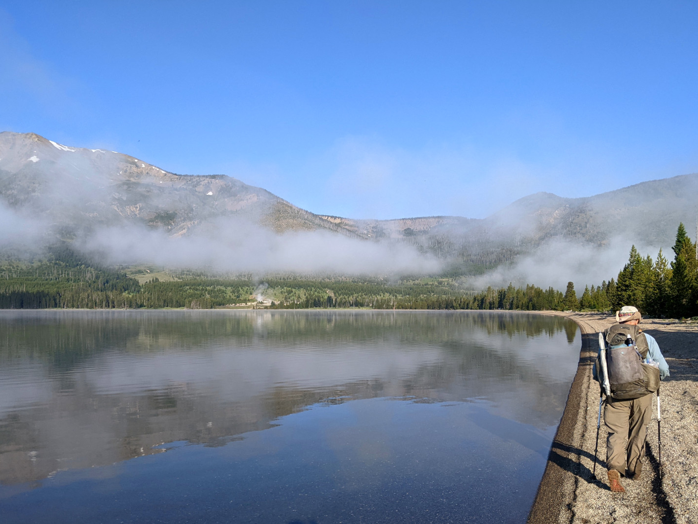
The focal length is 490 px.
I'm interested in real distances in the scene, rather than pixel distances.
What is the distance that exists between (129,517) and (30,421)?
1229 centimetres

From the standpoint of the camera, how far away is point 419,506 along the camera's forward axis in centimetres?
1107

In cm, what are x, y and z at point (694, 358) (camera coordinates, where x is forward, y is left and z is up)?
(2955, -2102, -590)

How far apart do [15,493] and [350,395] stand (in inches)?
599

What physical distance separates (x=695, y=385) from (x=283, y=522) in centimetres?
1900

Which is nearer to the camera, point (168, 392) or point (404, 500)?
point (404, 500)

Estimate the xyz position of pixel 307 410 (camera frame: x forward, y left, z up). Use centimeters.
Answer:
(2147, 184, -654)

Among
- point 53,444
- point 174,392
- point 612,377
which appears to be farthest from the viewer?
point 174,392

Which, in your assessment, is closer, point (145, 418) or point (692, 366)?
point (145, 418)

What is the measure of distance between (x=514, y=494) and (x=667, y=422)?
23.9 feet

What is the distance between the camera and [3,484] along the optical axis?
1293 cm

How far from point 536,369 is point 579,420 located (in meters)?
16.8

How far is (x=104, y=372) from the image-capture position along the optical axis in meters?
32.8

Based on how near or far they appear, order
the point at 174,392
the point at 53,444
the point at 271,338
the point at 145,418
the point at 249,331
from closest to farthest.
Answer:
1. the point at 53,444
2. the point at 145,418
3. the point at 174,392
4. the point at 271,338
5. the point at 249,331

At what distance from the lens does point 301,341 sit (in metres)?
58.2

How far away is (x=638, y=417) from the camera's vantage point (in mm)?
10467

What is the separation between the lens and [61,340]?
2252 inches

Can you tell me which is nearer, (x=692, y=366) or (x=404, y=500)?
(x=404, y=500)

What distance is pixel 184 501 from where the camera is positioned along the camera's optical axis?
11.5m

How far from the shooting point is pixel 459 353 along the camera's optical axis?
43.6 m

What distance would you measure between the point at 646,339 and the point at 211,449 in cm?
1280

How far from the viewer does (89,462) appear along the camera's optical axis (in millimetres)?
14687

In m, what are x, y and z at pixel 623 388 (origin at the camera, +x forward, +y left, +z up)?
(10.18, -5.75, -2.66)
